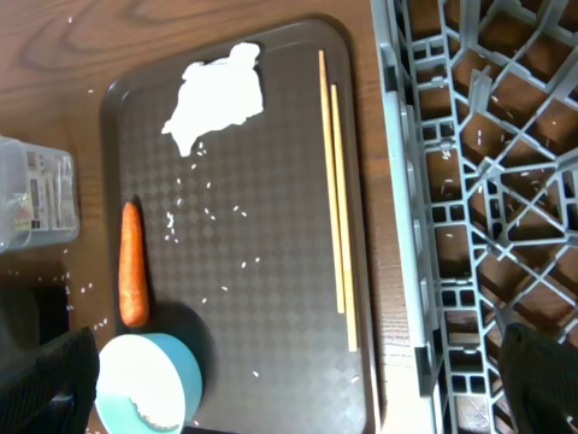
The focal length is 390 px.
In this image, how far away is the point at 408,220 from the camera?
23.8 centimetres

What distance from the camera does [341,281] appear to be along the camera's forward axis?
13.88 inches

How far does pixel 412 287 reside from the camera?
0.236 m

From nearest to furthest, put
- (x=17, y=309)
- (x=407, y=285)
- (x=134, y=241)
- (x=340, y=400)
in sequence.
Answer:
(x=407, y=285) < (x=340, y=400) < (x=134, y=241) < (x=17, y=309)

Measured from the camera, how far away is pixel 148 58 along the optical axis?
0.450 meters

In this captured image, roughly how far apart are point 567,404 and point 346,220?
11.04 inches

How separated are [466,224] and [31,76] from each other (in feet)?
1.881

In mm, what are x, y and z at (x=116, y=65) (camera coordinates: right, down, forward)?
(-206, -181, 470)

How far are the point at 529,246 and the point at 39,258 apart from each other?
565 millimetres

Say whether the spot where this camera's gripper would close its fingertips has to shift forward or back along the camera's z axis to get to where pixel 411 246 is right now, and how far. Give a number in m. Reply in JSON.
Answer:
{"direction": "forward", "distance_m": 0.142}

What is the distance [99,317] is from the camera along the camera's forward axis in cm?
48.0

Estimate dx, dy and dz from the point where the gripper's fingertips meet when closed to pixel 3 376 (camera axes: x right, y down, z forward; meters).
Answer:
(-0.053, -0.006, -0.026)

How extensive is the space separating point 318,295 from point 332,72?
0.673 ft

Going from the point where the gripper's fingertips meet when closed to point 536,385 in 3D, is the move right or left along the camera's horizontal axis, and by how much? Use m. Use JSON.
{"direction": "right", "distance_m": 0.048}

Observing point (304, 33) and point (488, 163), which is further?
point (304, 33)

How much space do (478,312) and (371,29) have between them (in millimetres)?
256

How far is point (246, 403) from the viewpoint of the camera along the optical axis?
394 millimetres

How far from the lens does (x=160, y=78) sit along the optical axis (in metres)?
0.438

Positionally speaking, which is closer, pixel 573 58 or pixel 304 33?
pixel 573 58

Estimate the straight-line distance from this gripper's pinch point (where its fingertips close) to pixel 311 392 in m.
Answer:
0.301

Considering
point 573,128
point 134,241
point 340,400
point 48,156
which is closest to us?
point 573,128

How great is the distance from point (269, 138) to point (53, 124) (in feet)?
1.049

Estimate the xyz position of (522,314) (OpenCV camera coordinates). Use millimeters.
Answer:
(179, 74, 293)

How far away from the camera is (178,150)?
16.83 inches

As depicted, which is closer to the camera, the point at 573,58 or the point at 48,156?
the point at 573,58

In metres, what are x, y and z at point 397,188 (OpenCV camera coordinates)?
(0.068, -0.018, 0.240)

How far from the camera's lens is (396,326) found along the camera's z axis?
33.5 cm
